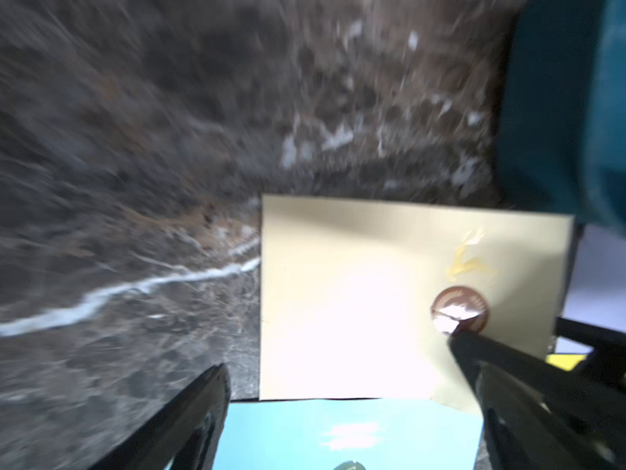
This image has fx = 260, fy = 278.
How far is the cream envelope at (359, 261) from where the fingertips are?
Options: 5 inches | 15 inches | 3 inches | 8 inches
3 inches

How deep is the round brown seal relative to the fingertips, in the gripper's pointing direction?
Options: 1 inch | 4 inches | 2 inches
2 inches

Is the round brown seal positioned to the left or right of the gripper in this frame?
Options: right | left
right

